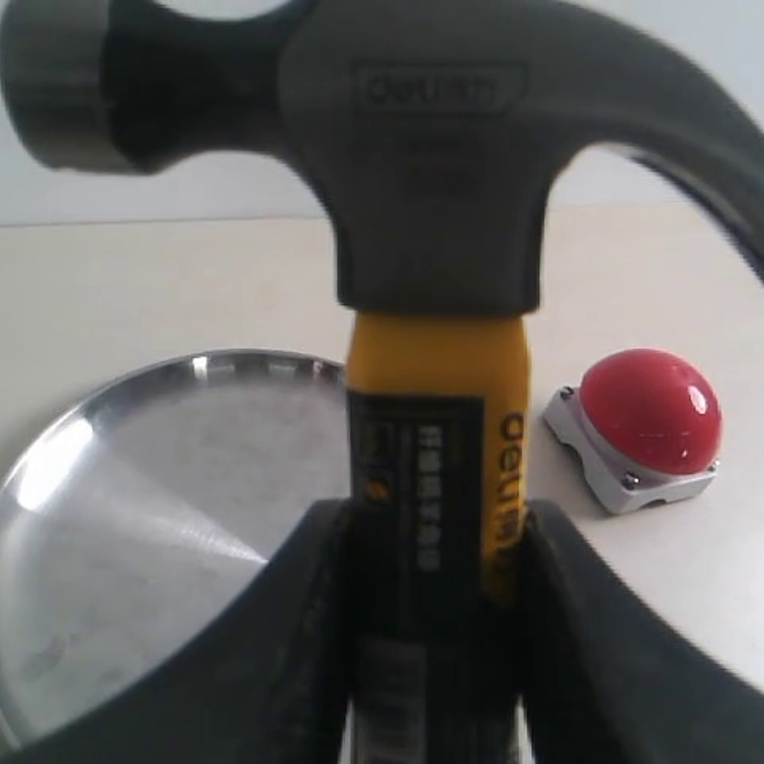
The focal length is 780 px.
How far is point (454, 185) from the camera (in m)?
0.083
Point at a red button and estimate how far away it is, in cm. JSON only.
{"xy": [647, 398], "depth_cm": 47.1}
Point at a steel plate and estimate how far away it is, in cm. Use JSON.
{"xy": [140, 513], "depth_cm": 38.7}
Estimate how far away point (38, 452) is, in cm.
38.9
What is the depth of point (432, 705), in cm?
9.7
